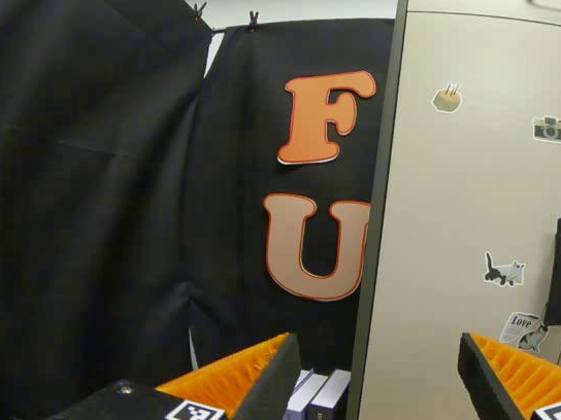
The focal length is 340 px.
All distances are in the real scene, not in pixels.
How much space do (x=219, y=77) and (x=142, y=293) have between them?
0.76 metres

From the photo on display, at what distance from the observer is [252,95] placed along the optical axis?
3.239ft

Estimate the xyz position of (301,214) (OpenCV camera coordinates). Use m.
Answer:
(0.057, 0.015, 0.906)

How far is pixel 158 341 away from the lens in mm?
819

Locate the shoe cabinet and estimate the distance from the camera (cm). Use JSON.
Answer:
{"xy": [488, 234], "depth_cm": 32.5}

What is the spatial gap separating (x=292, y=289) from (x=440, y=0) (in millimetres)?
870

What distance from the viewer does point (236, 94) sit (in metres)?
0.99

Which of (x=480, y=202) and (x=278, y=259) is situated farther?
(x=278, y=259)

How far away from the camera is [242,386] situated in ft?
0.35

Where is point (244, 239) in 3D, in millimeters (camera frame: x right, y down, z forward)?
(-109, 99, 979)

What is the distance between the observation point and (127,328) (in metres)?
0.74

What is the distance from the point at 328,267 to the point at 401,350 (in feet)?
1.71

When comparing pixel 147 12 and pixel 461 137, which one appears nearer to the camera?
pixel 461 137

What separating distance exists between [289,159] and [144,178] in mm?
407

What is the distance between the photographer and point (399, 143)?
376 millimetres

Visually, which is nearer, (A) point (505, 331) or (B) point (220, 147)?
(A) point (505, 331)

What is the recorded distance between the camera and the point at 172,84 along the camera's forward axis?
0.86 m

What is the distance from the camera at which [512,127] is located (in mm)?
319
